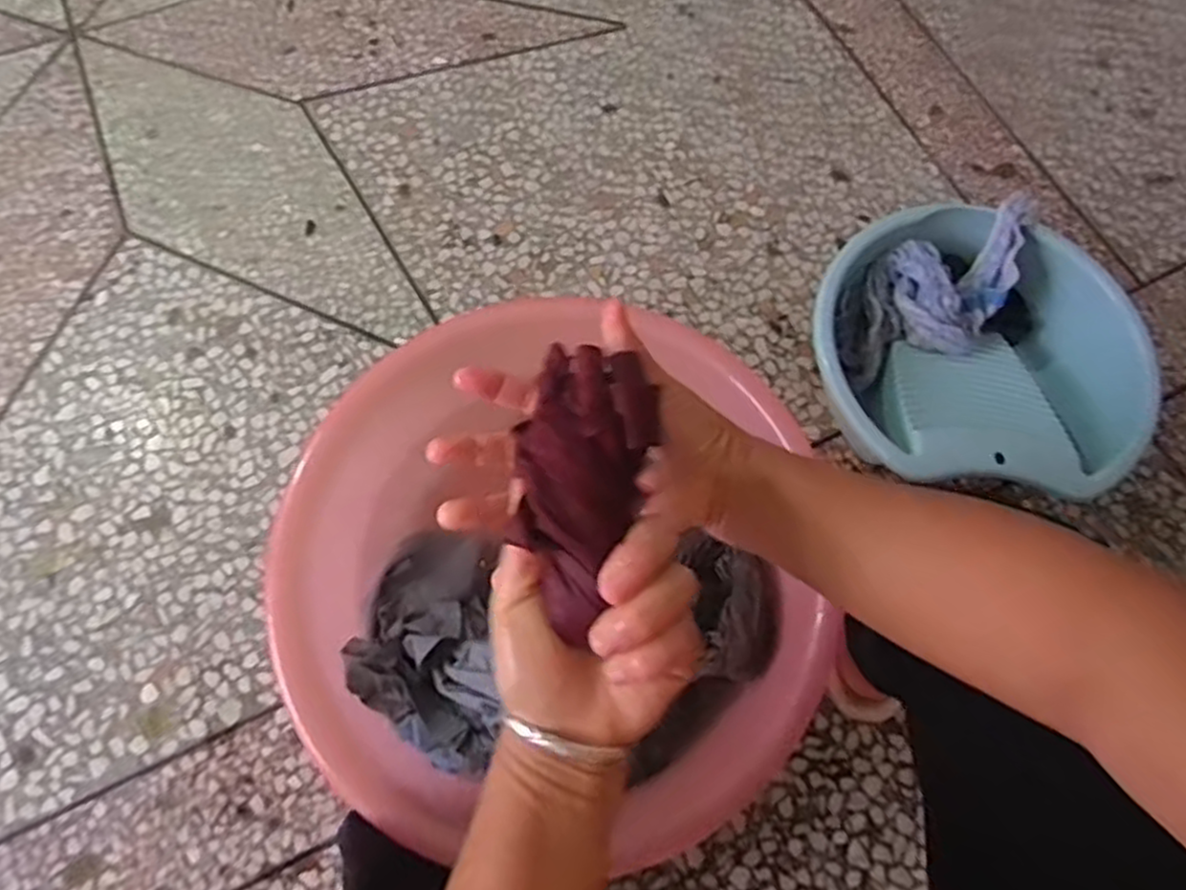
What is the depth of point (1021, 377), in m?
0.777
